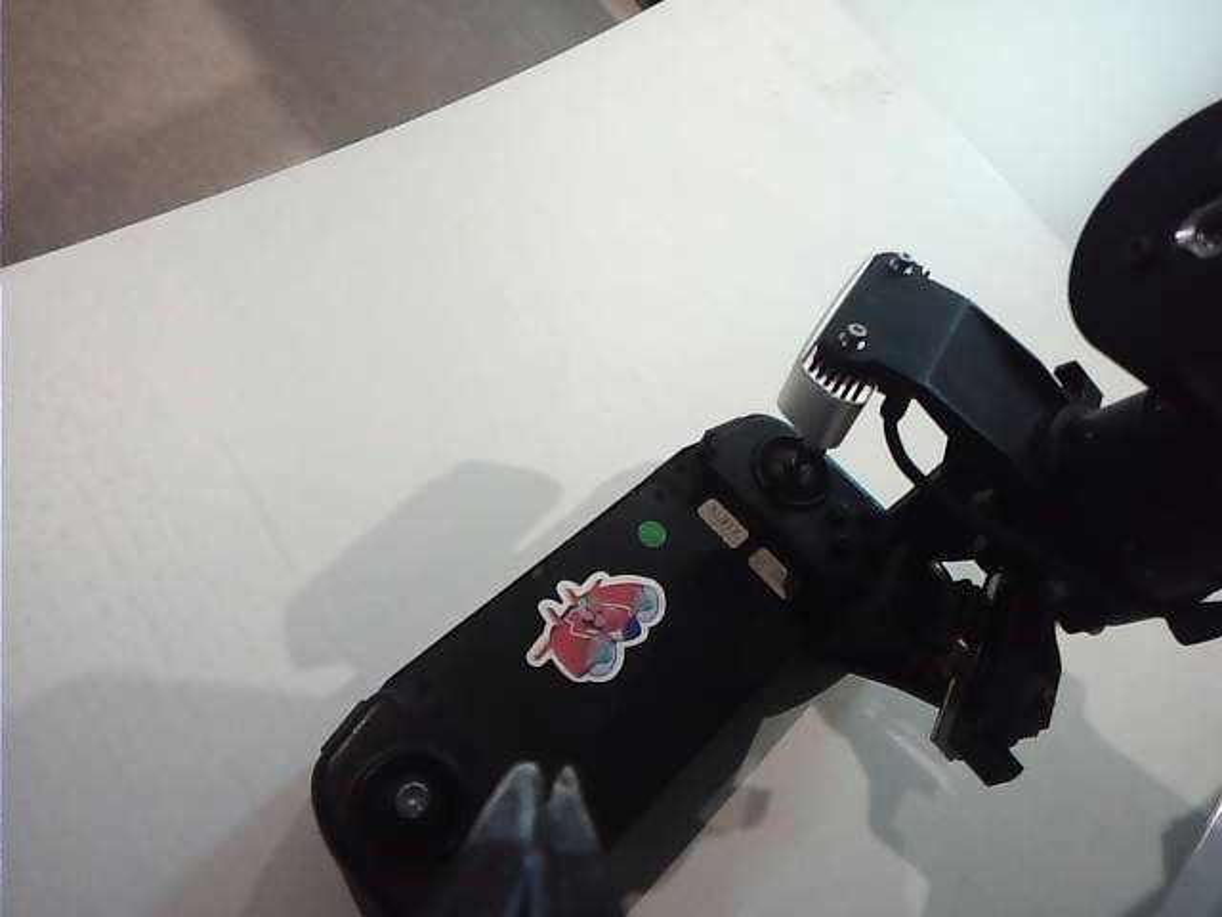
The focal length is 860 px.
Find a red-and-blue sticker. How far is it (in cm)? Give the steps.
Pixel: (604, 616)
Opposite edges: (583, 681), (610, 575)
Span in the image = sqrt((610 - 583)**2 + (681 - 575)**2) = 109 px
Physical span ~ 3.7 cm
Distance = focal length * physical span / span in the image = 860 * 3.7 / 109 = 29.2 cm
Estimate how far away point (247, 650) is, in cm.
27.7
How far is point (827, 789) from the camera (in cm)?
32.3
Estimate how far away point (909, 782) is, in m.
0.335
